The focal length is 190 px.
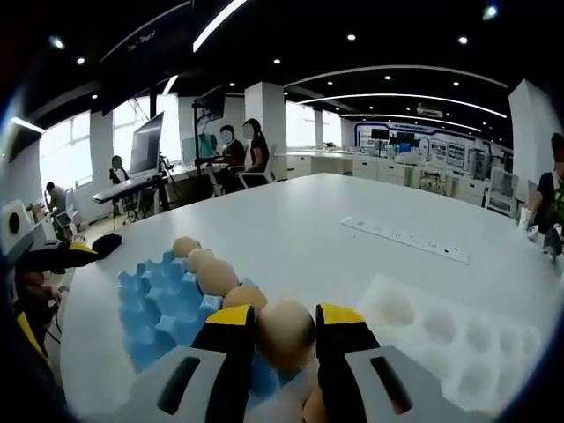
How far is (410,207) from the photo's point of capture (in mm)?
488

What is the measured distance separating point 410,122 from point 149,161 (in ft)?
26.90

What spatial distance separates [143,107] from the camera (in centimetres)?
290.8

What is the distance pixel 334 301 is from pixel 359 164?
108.38 inches

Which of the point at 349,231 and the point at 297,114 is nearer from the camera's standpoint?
the point at 349,231

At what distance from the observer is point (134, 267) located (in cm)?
25.1

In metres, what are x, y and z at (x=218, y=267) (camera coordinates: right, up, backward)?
(-0.066, -0.049, -0.174)

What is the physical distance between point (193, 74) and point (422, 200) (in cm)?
458.3

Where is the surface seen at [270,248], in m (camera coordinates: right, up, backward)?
(-0.026, -0.053, -0.321)

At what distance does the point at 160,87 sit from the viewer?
110.54 inches

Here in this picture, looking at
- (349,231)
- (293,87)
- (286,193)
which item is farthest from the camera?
(293,87)

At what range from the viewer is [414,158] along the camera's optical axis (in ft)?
7.21

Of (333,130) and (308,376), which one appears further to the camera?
(333,130)

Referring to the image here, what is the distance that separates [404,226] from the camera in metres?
0.38

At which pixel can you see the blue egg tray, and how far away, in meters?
(152, 304), 0.138 meters

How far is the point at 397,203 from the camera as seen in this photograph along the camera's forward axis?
0.53 metres

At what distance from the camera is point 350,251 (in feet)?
0.98

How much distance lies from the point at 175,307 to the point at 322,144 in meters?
6.93

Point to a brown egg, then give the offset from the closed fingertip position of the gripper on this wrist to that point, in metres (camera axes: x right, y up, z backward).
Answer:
(286, 332), offset (-0.010, -0.004, 0.044)
